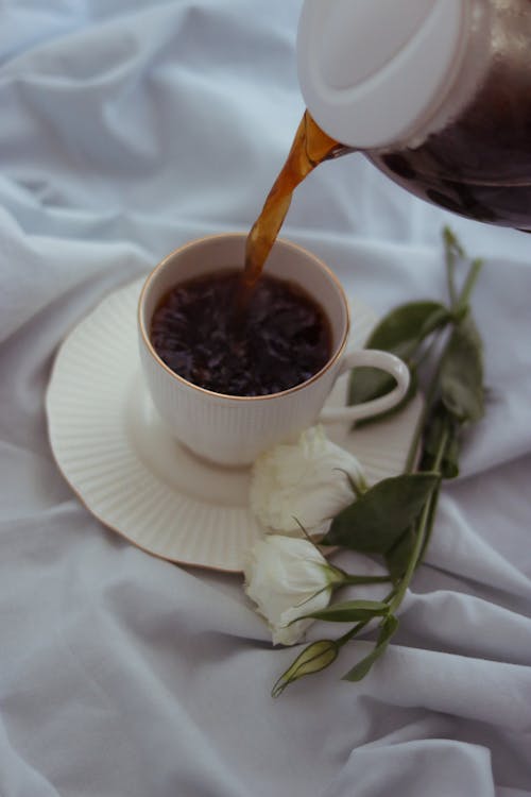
depth at the cup rim (centimetres) ... 49
depth at point x=293, y=374 (centimetres) ... 51
depth at the white saucer (centimetres) ... 53
depth at the white teacup (centimetres) ... 49
depth at point x=192, y=321 (centimetres) ... 52
depth at point x=400, y=102 (centimetres) ... 39
